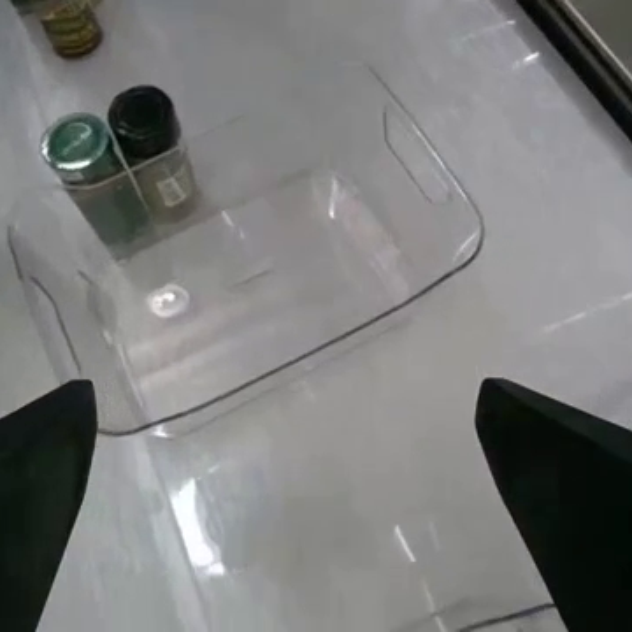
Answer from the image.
Question: With the gripper held fixed, is a leftward move what the green jar at (79, 155) needs to line up with it?
Answer: no

Question: Which way in the frame, right or left, does the spice jar at (141, 111) need to be nudged to align with the gripper?
Answer: right

Question: Avoiding the green jar at (79, 155): gripper up or down in frame?
Answer: down

